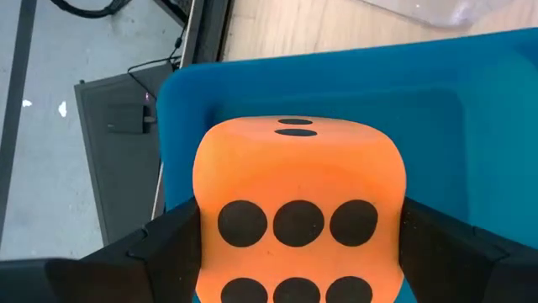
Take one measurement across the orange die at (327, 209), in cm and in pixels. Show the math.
True size ≈ 6.6 cm
Edges: (200, 209), (400, 209)
Size in the image = 400 − 200 = 200 px
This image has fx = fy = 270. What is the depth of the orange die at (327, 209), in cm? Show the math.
Depth = focal length × true size ÷ size in the image = 270 × 6.6 ÷ 200 = 8.9 cm
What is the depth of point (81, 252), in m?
1.167
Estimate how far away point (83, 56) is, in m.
1.121
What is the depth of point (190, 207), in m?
0.090
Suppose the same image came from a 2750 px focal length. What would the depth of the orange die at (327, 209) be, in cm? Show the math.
Depth = focal length × true size ÷ size in the image = 2750 × 6.6 ÷ 200 = 90.8 cm
